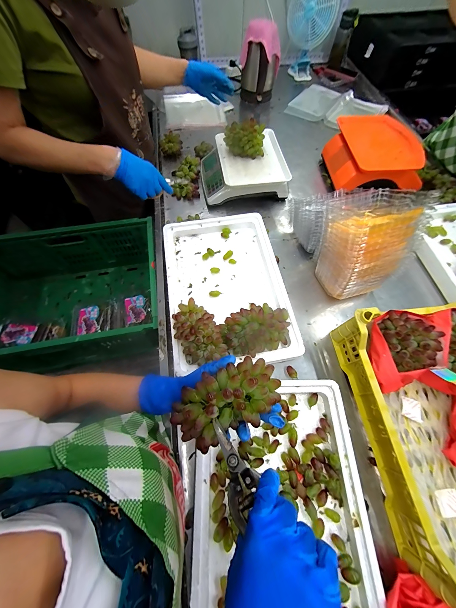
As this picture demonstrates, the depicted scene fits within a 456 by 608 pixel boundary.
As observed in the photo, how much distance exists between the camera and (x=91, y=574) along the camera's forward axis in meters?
0.151

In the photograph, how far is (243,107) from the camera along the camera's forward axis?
100.1 cm

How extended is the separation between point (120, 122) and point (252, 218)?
412mm

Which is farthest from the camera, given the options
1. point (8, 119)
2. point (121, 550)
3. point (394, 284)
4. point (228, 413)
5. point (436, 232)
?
point (436, 232)

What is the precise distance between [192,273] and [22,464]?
0.505 meters

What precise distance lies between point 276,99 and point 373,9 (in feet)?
2.469

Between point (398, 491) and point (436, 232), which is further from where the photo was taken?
point (436, 232)

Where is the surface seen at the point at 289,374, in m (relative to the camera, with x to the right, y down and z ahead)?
(0.143, 0.164, 0.512)

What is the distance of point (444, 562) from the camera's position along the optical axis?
0.315 metres

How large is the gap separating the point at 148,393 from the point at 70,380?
119 millimetres

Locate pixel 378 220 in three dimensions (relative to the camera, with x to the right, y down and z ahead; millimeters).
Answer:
(294, -162, 429)

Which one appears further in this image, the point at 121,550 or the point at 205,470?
the point at 205,470

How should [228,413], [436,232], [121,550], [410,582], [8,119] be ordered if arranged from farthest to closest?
[436,232]
[8,119]
[410,582]
[228,413]
[121,550]

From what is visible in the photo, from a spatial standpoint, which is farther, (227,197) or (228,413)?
(227,197)

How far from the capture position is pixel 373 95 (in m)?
1.061

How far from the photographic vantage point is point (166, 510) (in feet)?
0.679

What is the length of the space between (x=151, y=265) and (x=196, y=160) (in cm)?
42.4

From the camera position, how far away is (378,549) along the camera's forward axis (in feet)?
1.296

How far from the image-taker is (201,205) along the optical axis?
0.739 m

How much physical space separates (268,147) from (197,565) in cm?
103.7

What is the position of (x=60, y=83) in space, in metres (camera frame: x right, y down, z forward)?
(-0.332, -0.436, 0.435)

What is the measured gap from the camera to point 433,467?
0.407m

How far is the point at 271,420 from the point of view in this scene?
29.4cm
